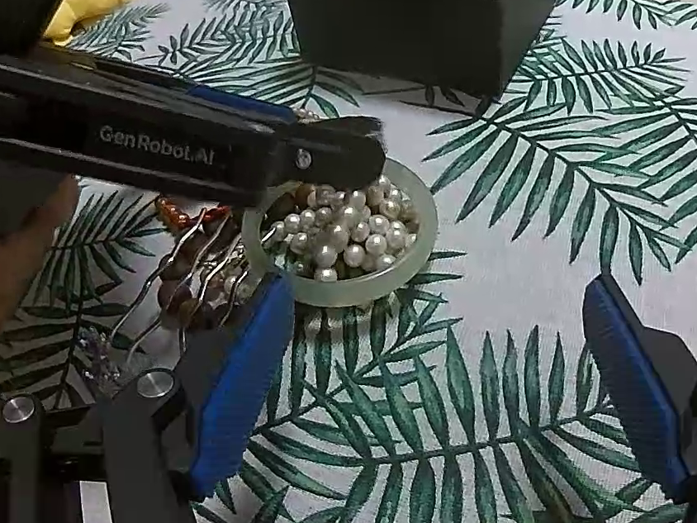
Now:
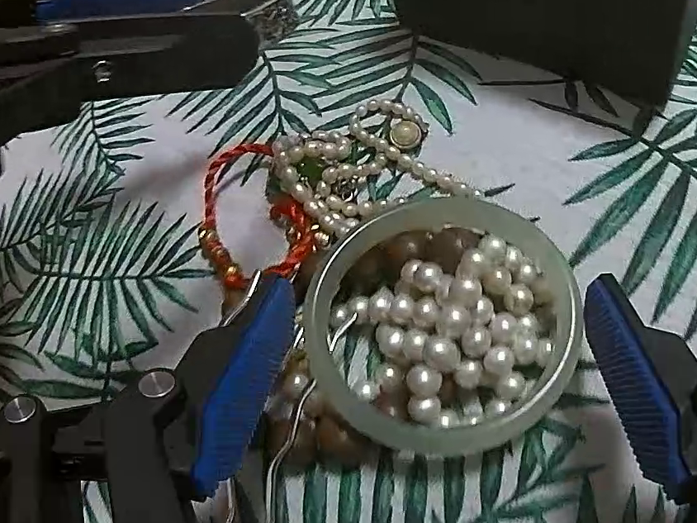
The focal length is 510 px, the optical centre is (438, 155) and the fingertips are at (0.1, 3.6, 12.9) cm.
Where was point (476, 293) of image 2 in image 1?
[361, 205]
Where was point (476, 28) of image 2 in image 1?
[359, 55]
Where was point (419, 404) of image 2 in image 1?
[321, 272]
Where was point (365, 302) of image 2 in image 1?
[282, 222]
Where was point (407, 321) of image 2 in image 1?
[311, 226]
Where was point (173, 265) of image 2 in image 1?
[134, 229]
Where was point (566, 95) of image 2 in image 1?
[426, 96]
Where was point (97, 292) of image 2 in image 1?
[69, 256]
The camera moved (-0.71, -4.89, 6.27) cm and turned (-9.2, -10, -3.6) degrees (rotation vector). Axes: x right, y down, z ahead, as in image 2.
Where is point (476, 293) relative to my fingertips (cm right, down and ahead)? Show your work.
Same point in image 1: (361, 205)
Lens distortion: small
With the camera's turn undone = (361, 205) rotated by (9.2, 10, 3.6) degrees = (450, 121)
Shift in y = 121 − 293 = -172 px
Pixels from centre = 121 − 155 = -34 px
Depth = (focal length × move down − pixels from centre × move ahead) / shift = (510 × (-4.89) − (-34) × 6.27) / (-172) = (-2493.9 − (-213.18)) / (-172) = -2280.72 / (-172) = 13.3 cm
Right of the camera = (x − centre x) × depth / focal length = (476 − 438) × 13.3 / 510 = 1.0 cm
Down from the camera = (y − centre y) × depth / focal length = (293 − 155) × 13.3 / 510 = 3.6 cm
From the fingertips = (right, down, depth) − fingertips = (1.0, 3.6, 13.3) − (0.1, 3.6, 12.9) = (0.9, 0.0, 0.4) cm
Between the fingers? yes
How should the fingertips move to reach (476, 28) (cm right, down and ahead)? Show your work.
Same point in image 1: (359, 55)
Lens distortion: small
With the camera's turn undone = (359, 55) rotated by (9.2, 10, 3.6) degrees = (456, -34)
Shift in y = -34 − 28 = -62 px
Pixels from centre = -34 − 155 = -189 px
Depth = (focal length × move down − pixels from centre × move ahead) / shift = (510 × (-4.89) − (-189) × 6.27) / (-62) = (-2493.9 − (-1185.03)) / (-62) = -1308.87 / (-62) = 21.1 cm
Right of the camera = (x − centre x) × depth / focal length = (476 − 438) × 21.1 / 510 = 1.6 cm
Down from the camera = (y − centre y) × depth / focal length = (28 − 155) × 21.1 / 510 = -5.3 cm
From the fingertips = (right, down, depth) − fingertips = (1.6, -5.3, 21.1) − (0.1, 3.6, 12.9) = (1.5, -8.9, 8.2) cm
Between the fingers? no
